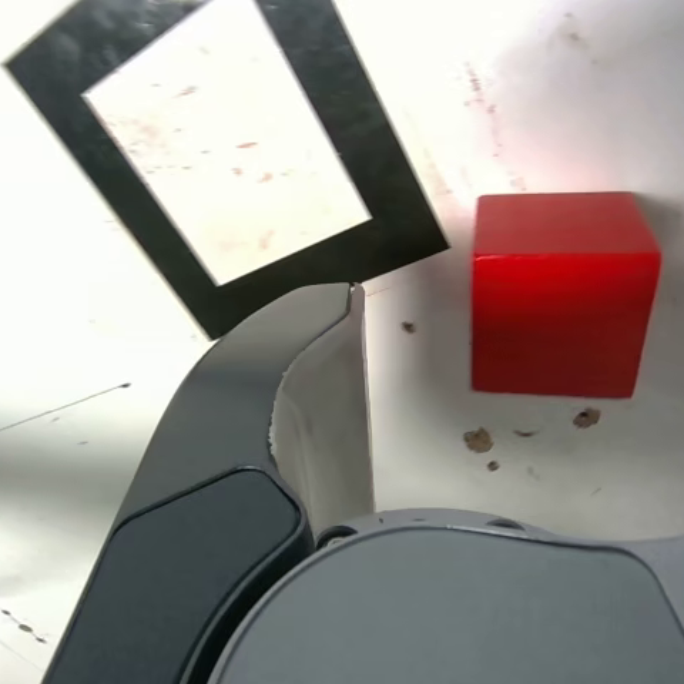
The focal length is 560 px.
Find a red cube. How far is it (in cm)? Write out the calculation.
Pixel: (566, 264)
Endpoints: (472, 294), (654, 294)
Size in the image = 654 − 472 = 182 px
Actual size ≈ 3.7 cm
Distance from the camera = focal length × actual size / size in the image = 560 × 3.7 / 182 = 11.4 cm
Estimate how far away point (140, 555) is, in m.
0.066
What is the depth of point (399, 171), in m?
0.158
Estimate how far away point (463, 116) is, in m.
0.146
